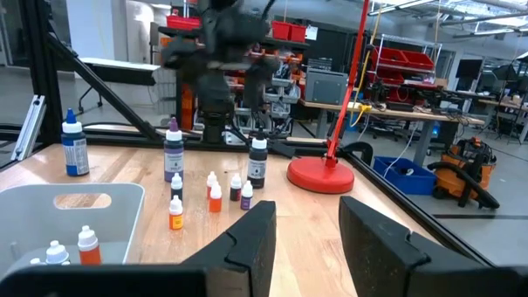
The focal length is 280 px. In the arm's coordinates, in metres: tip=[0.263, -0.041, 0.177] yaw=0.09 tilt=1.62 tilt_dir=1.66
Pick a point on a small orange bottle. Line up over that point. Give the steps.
Small orange bottle: pixel (88, 241)
Going straight down, the gripper lands: below the image
Offset right in the image ≈ -0.199 m
Offset up in the image ≈ 0.157 m
Image right, in the arm's axes = (cos(yaw), sin(yaw)) = (cos(0.09), sin(0.09)) = (0.996, 0.090)
Image up, in the arm's axes = (-sin(yaw), cos(yaw)) = (-0.090, 0.996)
Move = offset right × image right + offset up × image up = -0.199 × (0.996, 0.090) + 0.157 × (-0.090, 0.996) = (-0.212, 0.138) m
Goal = tip + move = (0.263, -0.041) + (-0.212, 0.138) = (0.051, 0.097) m
Distance to move = √((-0.212)² + 0.138²) = 0.253 m
Already lined up (within 0.02 m)? 0.253 ≥ 0.02, so no
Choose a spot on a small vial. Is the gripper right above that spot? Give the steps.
Small vial: pixel (216, 195)
Going straight down, the gripper lands: below the image
Offset right in the image ≈ -0.096 m
Offset up in the image ≈ 0.308 m
Image right, in the arm's axes = (cos(yaw), sin(yaw)) = (cos(0.09), sin(0.09)) = (0.996, 0.090)
Image up, in the arm's axes = (-sin(yaw), cos(yaw)) = (-0.090, 0.996)
Move = offset right × image right + offset up × image up = -0.096 × (0.996, 0.090) + 0.308 × (-0.090, 0.996) = (-0.123, 0.298) m
Goal = tip + move = (0.263, -0.041) + (-0.123, 0.298) = (0.140, 0.257) m
Distance to move = √((-0.123)² + 0.298²) = 0.322 m
Lined up (within 0.02 m)? 0.322 ≥ 0.02, so no
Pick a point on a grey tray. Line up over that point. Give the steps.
Grey tray: pixel (36, 223)
Going straight down, the gripper lands: below the image
Offset right in the image ≈ -0.275 m
Offset up in the image ≈ 0.183 m
Image right, in the arm's axes = (cos(yaw), sin(yaw)) = (cos(0.09), sin(0.09)) = (0.996, 0.090)
Image up, in the arm's axes = (-sin(yaw), cos(yaw)) = (-0.090, 0.996)
Move = offset right × image right + offset up × image up = -0.275 × (0.996, 0.090) + 0.183 × (-0.090, 0.996) = (-0.290, 0.158) m
Goal = tip + move = (0.263, -0.041) + (-0.290, 0.158) = (-0.027, 0.117) m
Distance to move = √((-0.290)² + 0.158²) = 0.330 m
Already lined up (within 0.02 m)? 0.330 ≥ 0.02, so no
